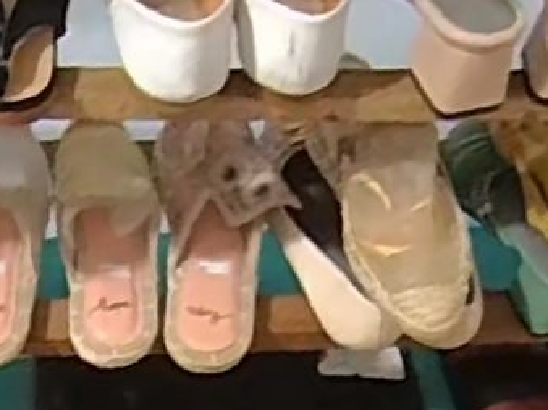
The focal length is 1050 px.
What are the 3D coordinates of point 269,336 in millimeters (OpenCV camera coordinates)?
(-4, 99, 789)

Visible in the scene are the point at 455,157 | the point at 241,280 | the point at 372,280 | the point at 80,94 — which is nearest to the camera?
the point at 80,94

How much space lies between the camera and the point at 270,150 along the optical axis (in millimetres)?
856

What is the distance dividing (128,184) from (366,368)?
1.108ft

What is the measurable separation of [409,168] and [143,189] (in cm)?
20.8

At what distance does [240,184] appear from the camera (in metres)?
0.82

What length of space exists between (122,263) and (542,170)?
0.33 meters

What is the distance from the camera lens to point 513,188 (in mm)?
840

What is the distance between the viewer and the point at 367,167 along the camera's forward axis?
728mm

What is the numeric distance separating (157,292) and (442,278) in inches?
8.33

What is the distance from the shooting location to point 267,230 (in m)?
0.84

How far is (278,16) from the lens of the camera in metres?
0.60

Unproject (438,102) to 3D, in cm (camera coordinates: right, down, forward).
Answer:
(10.0, -6.2, 65.2)

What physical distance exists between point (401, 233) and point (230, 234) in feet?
0.52

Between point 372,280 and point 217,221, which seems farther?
point 217,221

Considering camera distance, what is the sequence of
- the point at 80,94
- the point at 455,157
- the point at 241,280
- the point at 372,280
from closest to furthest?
the point at 80,94 → the point at 372,280 → the point at 241,280 → the point at 455,157

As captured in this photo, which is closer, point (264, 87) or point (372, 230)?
point (264, 87)

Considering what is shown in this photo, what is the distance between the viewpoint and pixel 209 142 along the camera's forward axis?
0.84m

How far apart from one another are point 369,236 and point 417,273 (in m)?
0.04

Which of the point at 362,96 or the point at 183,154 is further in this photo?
the point at 183,154

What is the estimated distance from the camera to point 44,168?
83.4 centimetres

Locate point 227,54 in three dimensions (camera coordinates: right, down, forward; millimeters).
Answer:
(-27, -88, 612)

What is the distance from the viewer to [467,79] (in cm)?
63.0
